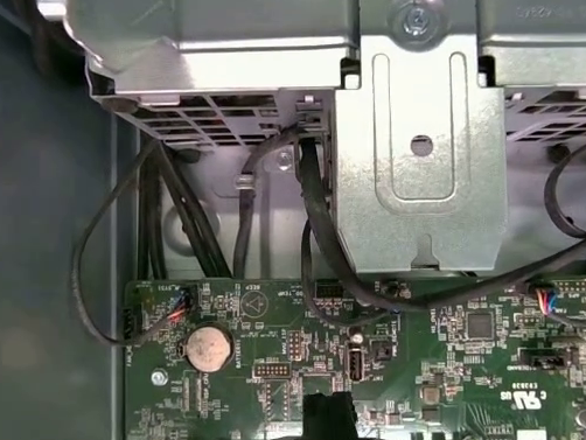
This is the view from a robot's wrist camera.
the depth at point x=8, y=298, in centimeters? 13.8
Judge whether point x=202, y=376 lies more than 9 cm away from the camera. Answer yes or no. Yes
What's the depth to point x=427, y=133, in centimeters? 13.1
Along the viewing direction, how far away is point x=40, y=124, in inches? 6.1
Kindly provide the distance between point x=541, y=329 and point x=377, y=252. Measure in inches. 4.9
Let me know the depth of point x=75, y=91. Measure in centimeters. 17.7
